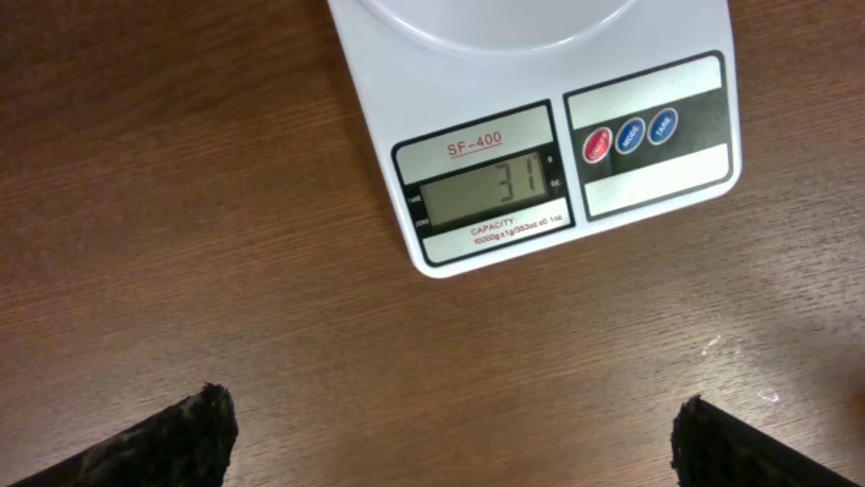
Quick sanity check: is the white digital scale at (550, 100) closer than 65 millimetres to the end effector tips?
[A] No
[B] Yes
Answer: A
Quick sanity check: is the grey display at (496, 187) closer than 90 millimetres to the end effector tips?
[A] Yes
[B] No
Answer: B
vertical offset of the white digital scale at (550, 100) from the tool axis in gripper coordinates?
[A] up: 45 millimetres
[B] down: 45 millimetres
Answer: A
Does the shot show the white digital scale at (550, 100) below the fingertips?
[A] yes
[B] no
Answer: B
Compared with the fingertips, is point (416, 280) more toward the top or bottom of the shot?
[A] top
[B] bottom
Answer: A
